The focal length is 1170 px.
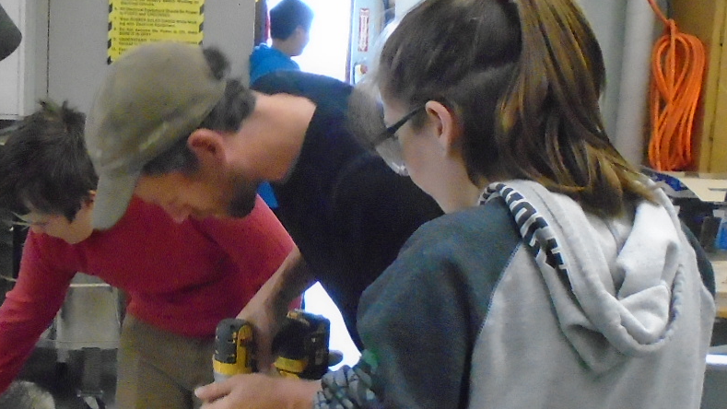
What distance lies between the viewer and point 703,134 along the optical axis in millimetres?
4640

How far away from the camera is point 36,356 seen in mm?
4702

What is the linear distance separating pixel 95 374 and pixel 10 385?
7.47 ft

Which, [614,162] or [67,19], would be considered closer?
[614,162]

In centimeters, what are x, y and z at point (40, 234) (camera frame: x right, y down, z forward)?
(-58, 5, 204)

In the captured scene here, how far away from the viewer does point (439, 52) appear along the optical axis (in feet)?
3.28

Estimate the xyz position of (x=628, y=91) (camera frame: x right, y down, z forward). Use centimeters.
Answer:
(106, -45, 492)

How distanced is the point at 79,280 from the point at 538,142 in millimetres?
3604

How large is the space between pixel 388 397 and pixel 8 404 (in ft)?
4.76

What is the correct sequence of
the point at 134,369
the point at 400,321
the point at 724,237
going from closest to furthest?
the point at 400,321 < the point at 134,369 < the point at 724,237

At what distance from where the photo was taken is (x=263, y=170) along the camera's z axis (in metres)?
1.63

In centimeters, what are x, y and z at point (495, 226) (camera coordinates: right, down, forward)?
(10, 2, 88)

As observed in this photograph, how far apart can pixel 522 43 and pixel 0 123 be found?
161 inches

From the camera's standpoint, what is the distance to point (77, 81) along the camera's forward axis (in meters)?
4.83

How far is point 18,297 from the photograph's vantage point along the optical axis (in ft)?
6.69

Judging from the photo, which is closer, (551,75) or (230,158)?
(551,75)

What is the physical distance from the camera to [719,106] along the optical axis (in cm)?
462

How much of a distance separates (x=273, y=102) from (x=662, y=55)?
11.4ft

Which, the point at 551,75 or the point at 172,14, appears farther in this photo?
the point at 172,14

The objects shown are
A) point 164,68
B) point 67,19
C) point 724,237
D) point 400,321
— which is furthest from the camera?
point 67,19

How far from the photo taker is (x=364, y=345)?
0.87 meters

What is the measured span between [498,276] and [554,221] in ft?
0.19

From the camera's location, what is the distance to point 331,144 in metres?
1.57
